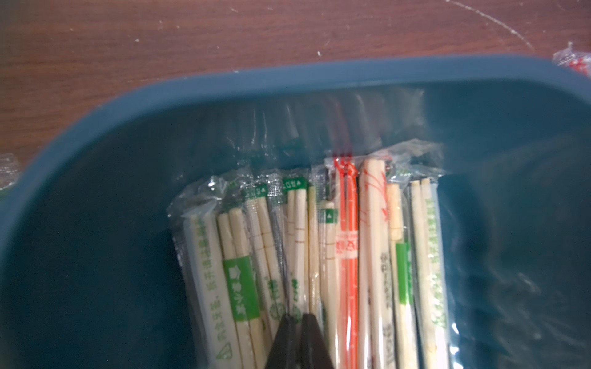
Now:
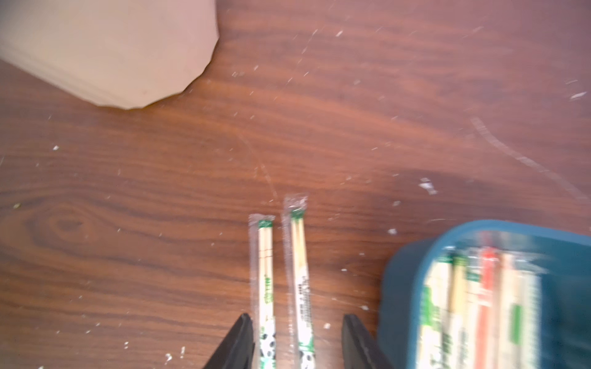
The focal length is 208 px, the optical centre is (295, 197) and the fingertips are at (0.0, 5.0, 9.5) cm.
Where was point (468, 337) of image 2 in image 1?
[331, 315]
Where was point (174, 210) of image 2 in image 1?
out of view
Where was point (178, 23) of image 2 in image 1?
out of view
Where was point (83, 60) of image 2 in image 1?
out of view
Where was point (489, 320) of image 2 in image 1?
[358, 279]
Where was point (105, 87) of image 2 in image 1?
out of view
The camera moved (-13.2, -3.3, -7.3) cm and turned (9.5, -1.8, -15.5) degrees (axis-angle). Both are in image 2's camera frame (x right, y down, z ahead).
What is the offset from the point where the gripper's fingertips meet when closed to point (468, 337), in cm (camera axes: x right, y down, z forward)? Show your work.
Same point in image 1: (331, 315)
Lens distortion: small
Corrected for the turn = (331, 315) rotated by (-9.5, 1.8, 15.5) degrees = (300, 373)
Shift in x = 300 − 468 = -168 px
Pixels from centre = 300 − 295 = 5 px
Depth = (focal length × move right − pixels from centre × move ahead) ÷ shift = (208 × (-13.2) − 5 × (-7.3)) ÷ (-168) = (-2745.6 − (-36.5)) ÷ (-168) = -2709.1 ÷ (-168) = 16.1 cm
Right of the camera ≈ 13.5 cm
Down from the camera ≈ 10.1 cm
From the fingertips = (right, down, depth) − fingertips = (13.5, 10.1, 16.1) − (0.0, 5.0, 9.5) = (13.5, 5.1, 6.6) cm
Is that point where the fingertips would close? no
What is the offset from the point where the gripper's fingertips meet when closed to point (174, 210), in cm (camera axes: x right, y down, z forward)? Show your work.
Same point in image 1: out of view, so can't triangulate
Depth ≈ 17.2 cm
Right of the camera = (x − centre x) × depth ÷ focal length = (174 − 295) × 17.2 ÷ 208 = -10.0 cm
Down from the camera = (y − centre y) × depth ÷ focal length = (210 − 197) × 17.2 ÷ 208 = 1.1 cm
From the fingertips = (right, down, depth) − fingertips = (-10.0, 1.1, 17.2) − (0.0, 5.0, 9.5) = (-10.0, -3.9, 7.7) cm
Is that point where the fingertips would close? no
